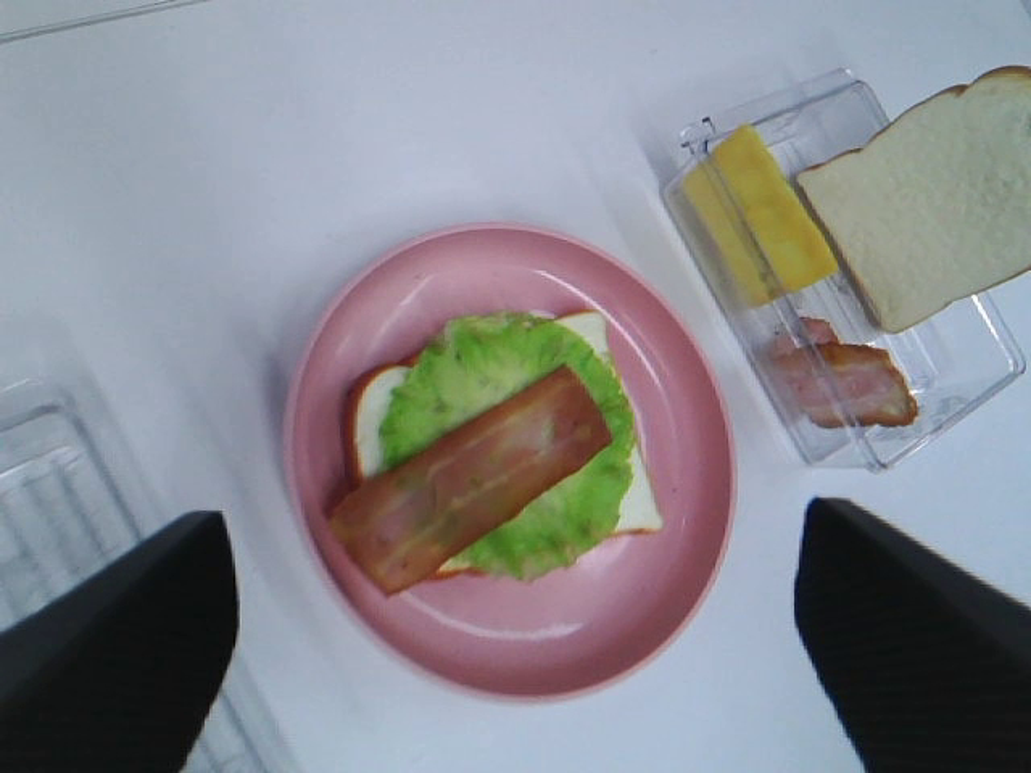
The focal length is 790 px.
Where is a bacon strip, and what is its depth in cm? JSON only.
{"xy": [476, 475], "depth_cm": 32.9}
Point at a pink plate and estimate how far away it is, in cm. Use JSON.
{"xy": [485, 661], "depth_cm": 33.6}
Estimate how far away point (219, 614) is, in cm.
11.4
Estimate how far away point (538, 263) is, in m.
0.383
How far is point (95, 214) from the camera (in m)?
0.331
